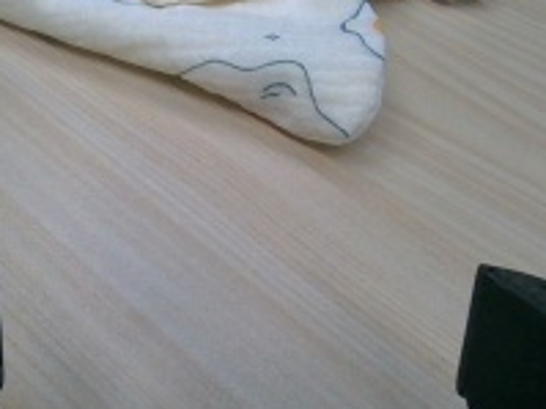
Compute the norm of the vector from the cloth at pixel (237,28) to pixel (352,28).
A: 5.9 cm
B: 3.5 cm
B: 3.5 cm
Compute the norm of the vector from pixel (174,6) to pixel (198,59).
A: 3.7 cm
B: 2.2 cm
B: 2.2 cm
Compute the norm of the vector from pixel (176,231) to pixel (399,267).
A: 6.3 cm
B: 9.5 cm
A: 6.3 cm
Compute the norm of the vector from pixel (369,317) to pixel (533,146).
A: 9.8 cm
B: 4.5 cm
A: 9.8 cm
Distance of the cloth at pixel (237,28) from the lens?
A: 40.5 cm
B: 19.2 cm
B: 19.2 cm
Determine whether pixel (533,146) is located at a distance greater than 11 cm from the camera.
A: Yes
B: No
A: Yes
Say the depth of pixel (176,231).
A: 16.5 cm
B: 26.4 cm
A: 16.5 cm
